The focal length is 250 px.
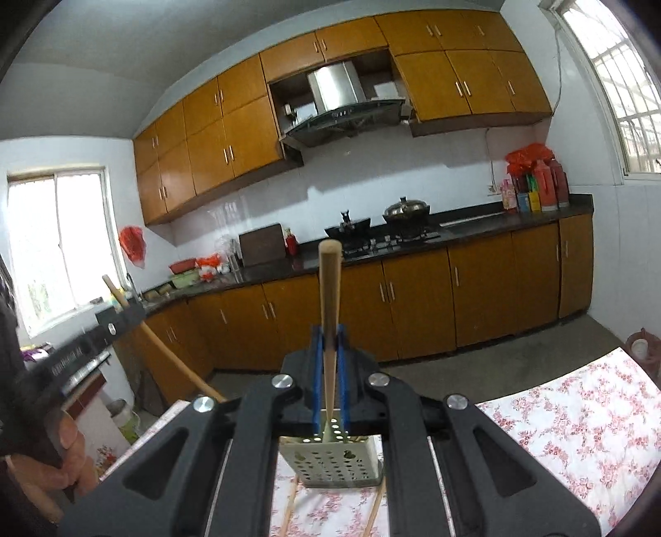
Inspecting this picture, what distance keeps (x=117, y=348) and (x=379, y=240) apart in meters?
2.13

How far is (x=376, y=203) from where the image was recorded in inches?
73.24

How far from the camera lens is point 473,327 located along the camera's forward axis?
4.461 ft

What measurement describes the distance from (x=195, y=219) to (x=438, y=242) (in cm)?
223.5

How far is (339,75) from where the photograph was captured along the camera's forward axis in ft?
4.52

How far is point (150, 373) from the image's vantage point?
1333 mm

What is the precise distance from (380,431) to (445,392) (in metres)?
1.41

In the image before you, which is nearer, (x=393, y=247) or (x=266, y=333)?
(x=393, y=247)

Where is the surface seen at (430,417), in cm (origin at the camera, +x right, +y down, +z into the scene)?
(3.1, 4.5, 6.4)

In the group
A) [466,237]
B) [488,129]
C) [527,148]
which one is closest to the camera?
[466,237]

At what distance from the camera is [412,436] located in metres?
0.05

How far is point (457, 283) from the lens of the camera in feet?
4.33

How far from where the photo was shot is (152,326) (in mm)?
1429

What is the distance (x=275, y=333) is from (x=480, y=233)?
143.7 cm

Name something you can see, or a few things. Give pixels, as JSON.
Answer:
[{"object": "tablecloth", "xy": [578, 429]}]

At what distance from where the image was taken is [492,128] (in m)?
1.48

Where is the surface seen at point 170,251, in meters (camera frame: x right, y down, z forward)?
(-1.714, -0.195, 2.356)

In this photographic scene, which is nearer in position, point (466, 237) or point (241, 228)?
point (466, 237)
